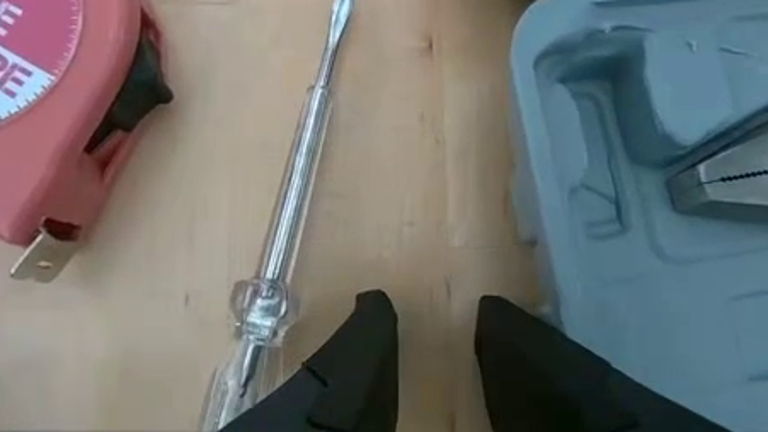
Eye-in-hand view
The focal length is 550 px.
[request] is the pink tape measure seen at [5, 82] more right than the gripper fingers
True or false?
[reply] False.
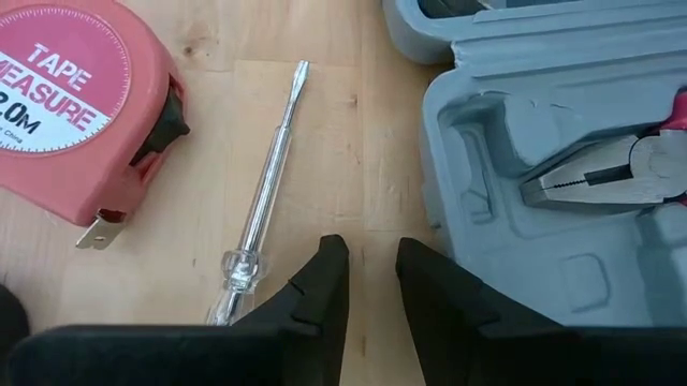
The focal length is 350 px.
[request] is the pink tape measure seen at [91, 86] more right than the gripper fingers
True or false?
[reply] False.
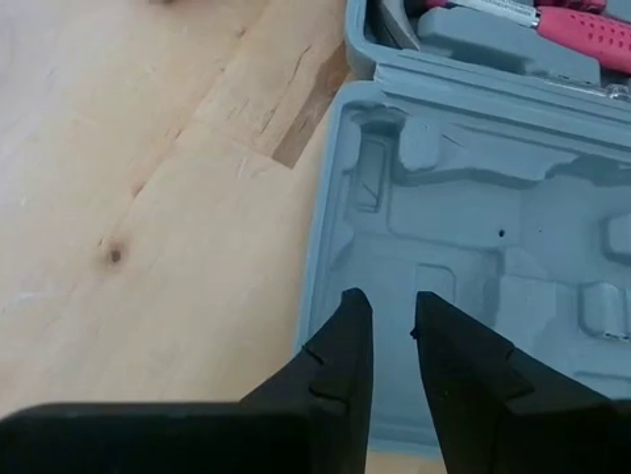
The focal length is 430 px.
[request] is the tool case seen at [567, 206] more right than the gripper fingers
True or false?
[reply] True.
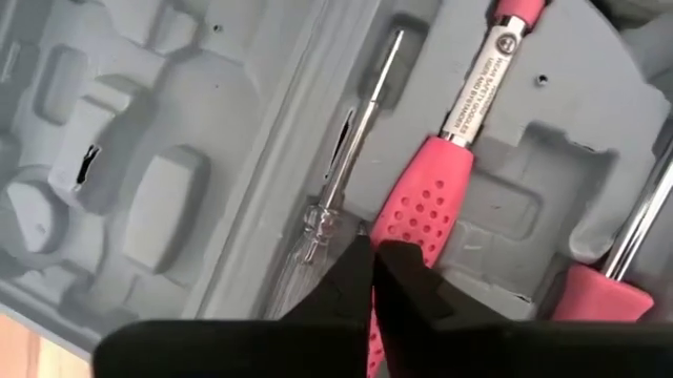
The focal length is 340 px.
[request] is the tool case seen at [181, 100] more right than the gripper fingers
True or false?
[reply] False.
